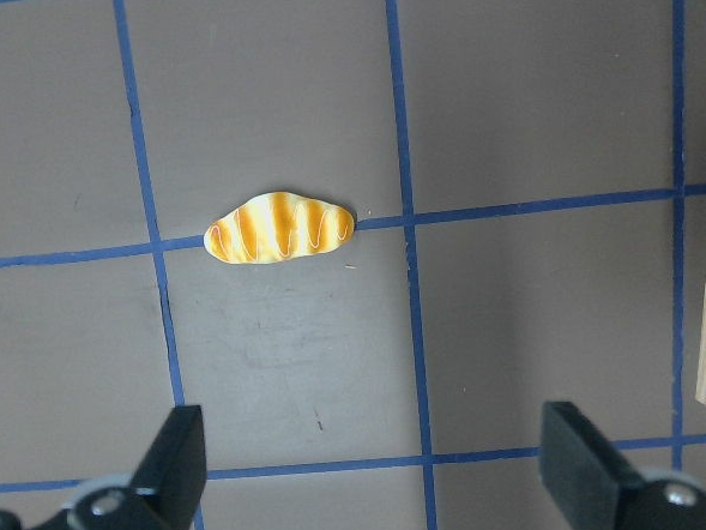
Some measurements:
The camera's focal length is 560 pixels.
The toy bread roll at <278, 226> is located 34.7 cm from the end effector's fingertips.
